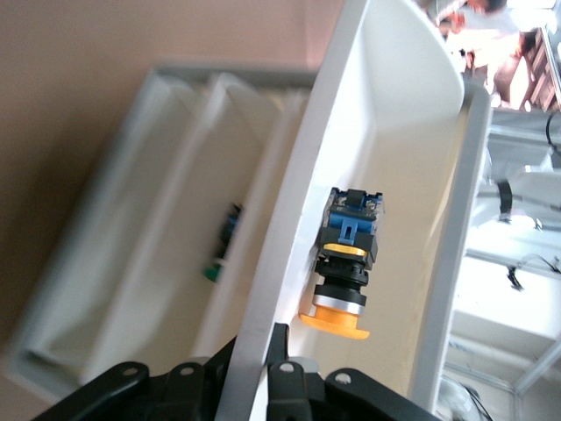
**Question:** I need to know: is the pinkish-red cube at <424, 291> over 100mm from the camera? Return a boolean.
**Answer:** Not in view

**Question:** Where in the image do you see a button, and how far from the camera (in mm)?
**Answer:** <345, 264>, 184mm

